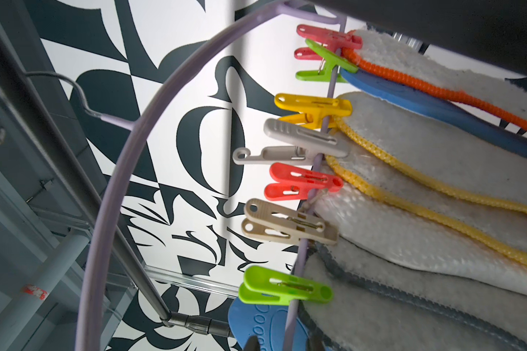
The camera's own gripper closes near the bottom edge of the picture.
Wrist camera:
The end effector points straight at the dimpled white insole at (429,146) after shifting 9.8 cm right and 4.7 cm up.
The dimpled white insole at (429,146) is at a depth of 17.0 cm.
